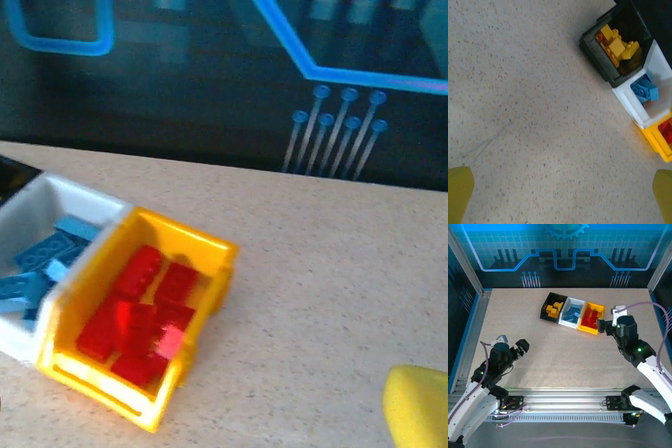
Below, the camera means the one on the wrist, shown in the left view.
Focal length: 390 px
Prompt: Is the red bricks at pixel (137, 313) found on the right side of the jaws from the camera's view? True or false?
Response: false

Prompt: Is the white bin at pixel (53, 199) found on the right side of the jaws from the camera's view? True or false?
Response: false

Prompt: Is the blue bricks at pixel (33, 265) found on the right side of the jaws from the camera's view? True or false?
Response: false

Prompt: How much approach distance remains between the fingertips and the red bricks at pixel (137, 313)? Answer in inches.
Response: That'd be 9.1 inches.

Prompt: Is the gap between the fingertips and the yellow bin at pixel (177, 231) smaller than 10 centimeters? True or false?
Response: false

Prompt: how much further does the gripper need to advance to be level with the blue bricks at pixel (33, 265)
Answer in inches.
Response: Approx. 11.8 inches.

